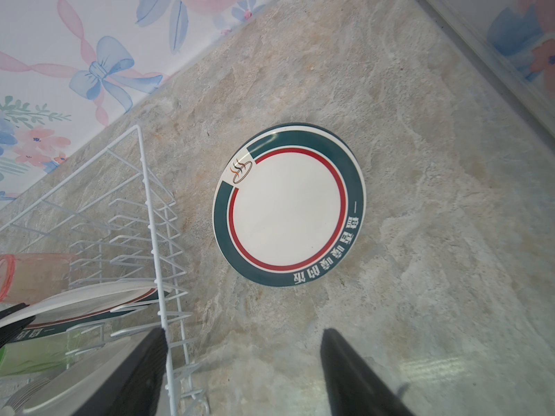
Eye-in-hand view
[request] Where along the depth axis is point (405, 170), counting from the camera in metres?
[reply] 0.264
[request] Checking: how far is point (405, 170) from point (248, 169) in metres?
[reply] 0.176
[request] Please identify which of point (64, 268) and point (113, 313) is nearest the camera.
[reply] point (113, 313)
[request] Quick sanity check: point (165, 178) more than 0.19 m out from the camera?
[reply] yes
[request] Depth estimate for point (354, 32), please. (in metres)
[reply] 0.326
